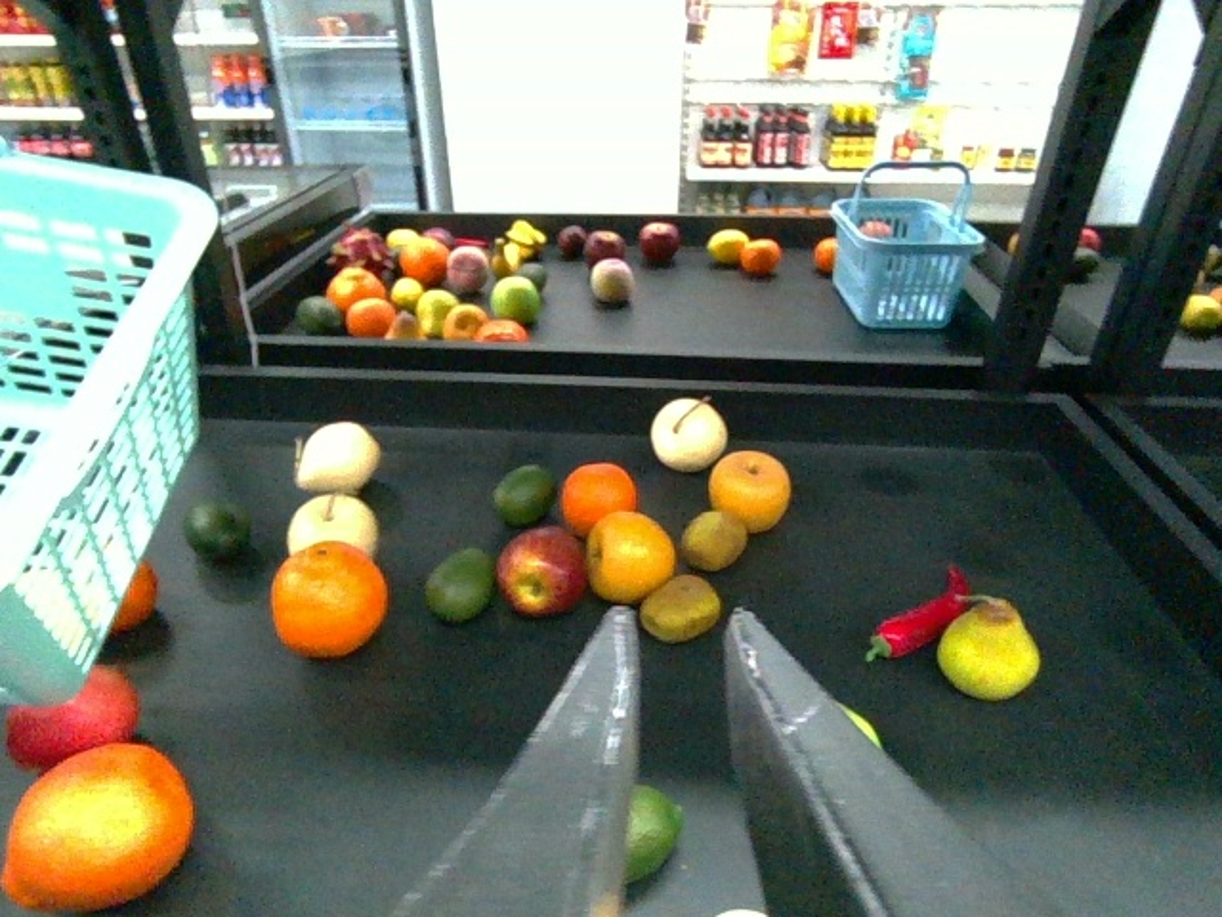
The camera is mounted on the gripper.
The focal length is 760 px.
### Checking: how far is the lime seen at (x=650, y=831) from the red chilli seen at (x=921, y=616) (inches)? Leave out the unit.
13

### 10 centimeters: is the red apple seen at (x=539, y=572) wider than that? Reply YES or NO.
NO.

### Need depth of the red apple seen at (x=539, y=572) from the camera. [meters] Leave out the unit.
0.66

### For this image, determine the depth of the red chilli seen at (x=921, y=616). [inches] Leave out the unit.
26

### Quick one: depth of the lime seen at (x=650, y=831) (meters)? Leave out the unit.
0.47

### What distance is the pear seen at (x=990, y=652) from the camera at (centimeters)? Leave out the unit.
59

